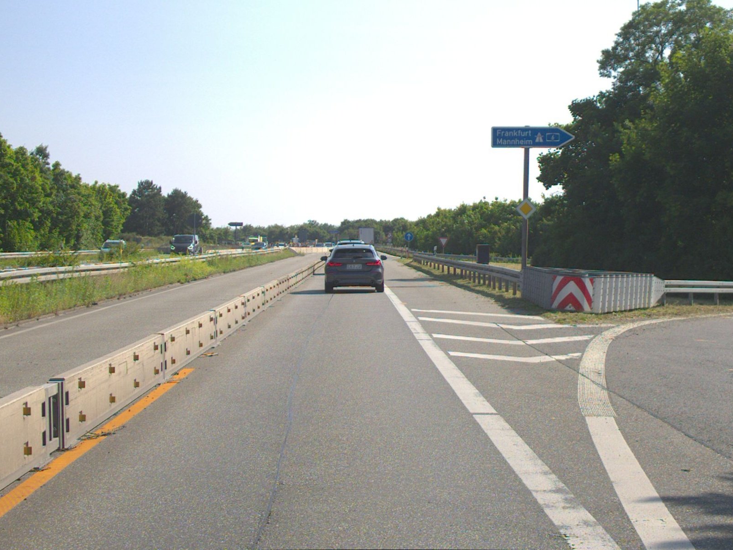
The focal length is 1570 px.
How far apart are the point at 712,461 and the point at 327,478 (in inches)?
115

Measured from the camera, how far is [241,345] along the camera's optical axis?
77.3 feet

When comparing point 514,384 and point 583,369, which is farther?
point 583,369

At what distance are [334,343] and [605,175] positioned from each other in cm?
5044

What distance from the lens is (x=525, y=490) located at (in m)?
9.89

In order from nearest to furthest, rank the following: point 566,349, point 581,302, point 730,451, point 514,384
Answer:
1. point 730,451
2. point 514,384
3. point 566,349
4. point 581,302

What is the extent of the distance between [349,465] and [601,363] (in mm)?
9809

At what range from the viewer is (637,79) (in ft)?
228

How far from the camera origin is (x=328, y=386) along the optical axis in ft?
55.5

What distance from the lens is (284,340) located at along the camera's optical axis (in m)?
24.8

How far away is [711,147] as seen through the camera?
56.4 metres

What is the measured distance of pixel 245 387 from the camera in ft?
55.8

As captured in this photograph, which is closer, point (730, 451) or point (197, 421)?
point (730, 451)

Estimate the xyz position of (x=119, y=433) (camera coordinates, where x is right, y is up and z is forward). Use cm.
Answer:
(-202, -129, 1289)

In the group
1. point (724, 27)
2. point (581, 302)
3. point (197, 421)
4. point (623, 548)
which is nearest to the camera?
point (623, 548)

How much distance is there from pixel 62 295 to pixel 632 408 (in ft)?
70.7

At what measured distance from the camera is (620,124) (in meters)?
71.1

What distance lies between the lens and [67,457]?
37.2 feet

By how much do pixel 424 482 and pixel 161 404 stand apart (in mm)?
5544

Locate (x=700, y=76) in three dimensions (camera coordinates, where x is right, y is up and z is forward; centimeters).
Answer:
(1246, 735, 5843)

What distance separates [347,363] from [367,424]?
6438 mm

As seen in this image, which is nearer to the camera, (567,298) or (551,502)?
(551,502)

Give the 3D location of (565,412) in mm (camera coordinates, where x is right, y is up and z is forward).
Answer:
(1838, -1263, 14477)
